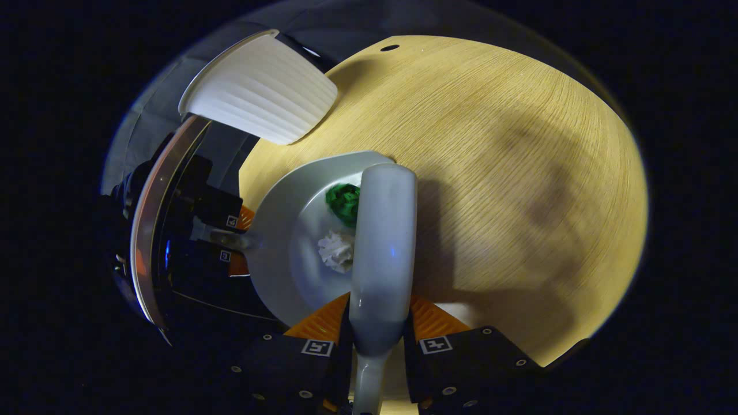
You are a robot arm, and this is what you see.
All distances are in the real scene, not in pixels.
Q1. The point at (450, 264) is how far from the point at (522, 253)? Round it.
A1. 7 cm

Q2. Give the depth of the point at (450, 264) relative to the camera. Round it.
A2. 15 cm

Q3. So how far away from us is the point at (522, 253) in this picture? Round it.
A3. 11 cm

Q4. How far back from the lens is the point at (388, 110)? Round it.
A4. 22 cm

